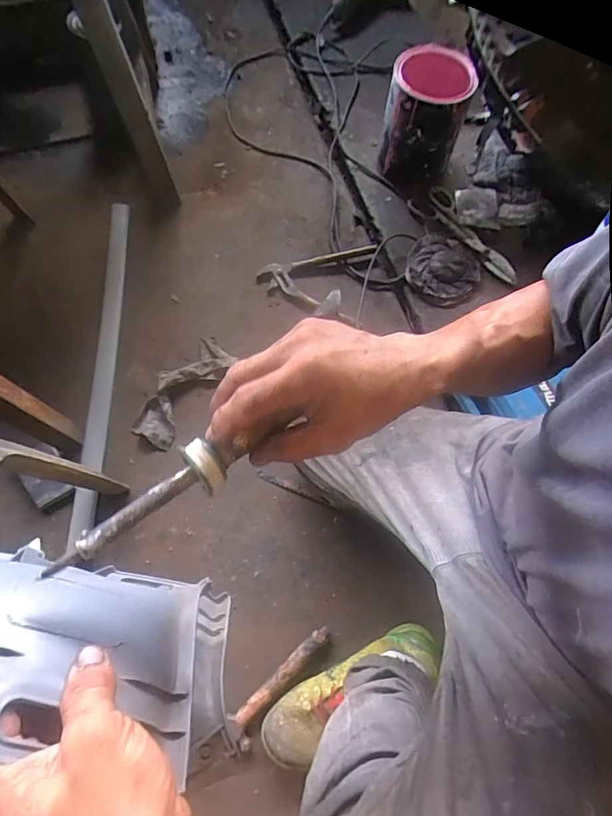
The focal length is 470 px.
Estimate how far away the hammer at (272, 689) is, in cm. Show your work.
Edge pixels: (325, 627), (237, 745)
Real size parallel to the image plane ≈ 21.6 cm
Apparent size = √((325 - 237)² + (745 - 627)²) = 147 px
Depth = focal length · real size / apparent size = 470 · 21.6 / 147 = 69.1 cm
